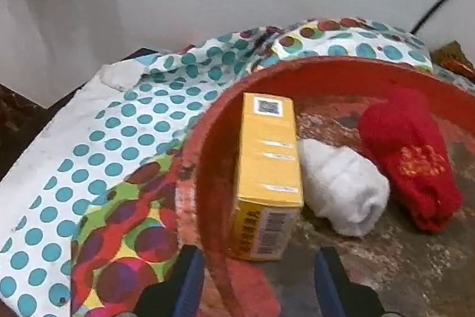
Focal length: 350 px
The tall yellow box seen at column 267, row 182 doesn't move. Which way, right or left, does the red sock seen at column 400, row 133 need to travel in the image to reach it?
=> left
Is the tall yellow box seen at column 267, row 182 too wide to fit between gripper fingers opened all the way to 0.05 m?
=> no
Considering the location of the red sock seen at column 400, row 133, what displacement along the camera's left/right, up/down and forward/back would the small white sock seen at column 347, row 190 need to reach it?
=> right 0.049 m, then up 0.035 m, then forward 0.036 m
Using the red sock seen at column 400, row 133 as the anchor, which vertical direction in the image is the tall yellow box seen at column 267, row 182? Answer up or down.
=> down
